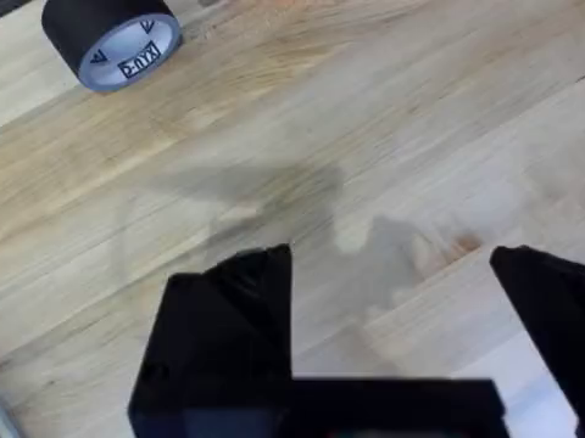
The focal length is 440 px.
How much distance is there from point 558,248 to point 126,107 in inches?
16.97

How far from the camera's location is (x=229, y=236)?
1.353ft

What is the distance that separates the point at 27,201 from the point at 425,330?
1.272 feet

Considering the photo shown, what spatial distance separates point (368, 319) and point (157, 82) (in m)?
0.296

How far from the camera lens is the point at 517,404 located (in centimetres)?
42.4

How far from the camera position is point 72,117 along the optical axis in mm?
407

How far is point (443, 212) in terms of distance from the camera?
42.3cm

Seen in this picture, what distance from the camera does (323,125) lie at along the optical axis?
41.9cm

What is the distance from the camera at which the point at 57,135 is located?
406 mm

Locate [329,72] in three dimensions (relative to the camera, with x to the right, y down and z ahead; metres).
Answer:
(0.035, -0.138, 0.420)

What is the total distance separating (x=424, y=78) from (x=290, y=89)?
0.421 ft

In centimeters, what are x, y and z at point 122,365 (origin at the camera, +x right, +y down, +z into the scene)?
(-15.6, 13.4, 40.5)

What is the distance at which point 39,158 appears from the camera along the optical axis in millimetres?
405

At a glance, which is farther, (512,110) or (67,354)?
(512,110)

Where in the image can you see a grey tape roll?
(113, 44)

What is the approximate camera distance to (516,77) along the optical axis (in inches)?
16.89
